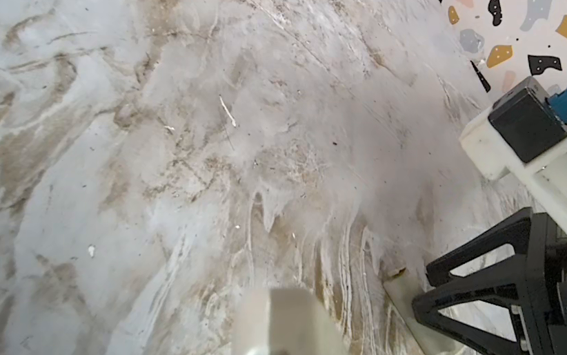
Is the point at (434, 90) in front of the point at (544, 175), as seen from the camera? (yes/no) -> no
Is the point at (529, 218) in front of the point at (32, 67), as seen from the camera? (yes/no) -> no
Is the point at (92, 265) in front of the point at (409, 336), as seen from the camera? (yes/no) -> yes
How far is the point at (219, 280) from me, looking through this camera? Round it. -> about 23 cm
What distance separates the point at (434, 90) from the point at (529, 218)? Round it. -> about 24 cm
